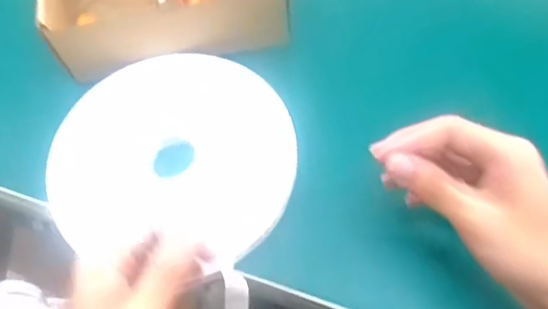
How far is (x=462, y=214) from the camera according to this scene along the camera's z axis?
30.5 centimetres

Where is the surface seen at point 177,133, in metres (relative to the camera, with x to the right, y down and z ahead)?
(-0.076, -0.016, 0.431)

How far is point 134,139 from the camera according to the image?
1.404 feet

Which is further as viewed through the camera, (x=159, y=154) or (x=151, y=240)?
(x=159, y=154)

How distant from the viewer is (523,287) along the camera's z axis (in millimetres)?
295

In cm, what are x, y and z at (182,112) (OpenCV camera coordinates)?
(-7.3, -3.4, 44.1)

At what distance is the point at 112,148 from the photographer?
1.384 feet

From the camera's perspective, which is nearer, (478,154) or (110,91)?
(478,154)

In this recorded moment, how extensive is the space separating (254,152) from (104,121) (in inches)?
4.85

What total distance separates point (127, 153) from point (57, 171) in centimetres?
5.2

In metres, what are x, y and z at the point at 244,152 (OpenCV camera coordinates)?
(-0.022, -0.001, 0.418)

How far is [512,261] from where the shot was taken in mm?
295

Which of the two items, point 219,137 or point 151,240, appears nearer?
point 151,240

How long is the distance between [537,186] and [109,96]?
0.32 m

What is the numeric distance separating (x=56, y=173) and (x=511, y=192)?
31.0cm

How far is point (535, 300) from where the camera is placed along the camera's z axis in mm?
294

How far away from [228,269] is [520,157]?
0.20 metres

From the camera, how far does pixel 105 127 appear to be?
0.43m

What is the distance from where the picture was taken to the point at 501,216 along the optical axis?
0.972 feet

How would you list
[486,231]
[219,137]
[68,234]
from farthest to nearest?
[219,137] > [68,234] > [486,231]

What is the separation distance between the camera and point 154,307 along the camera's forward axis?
10.96 inches

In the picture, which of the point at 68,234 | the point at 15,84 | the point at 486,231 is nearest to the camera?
the point at 486,231

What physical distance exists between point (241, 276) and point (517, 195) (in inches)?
7.37
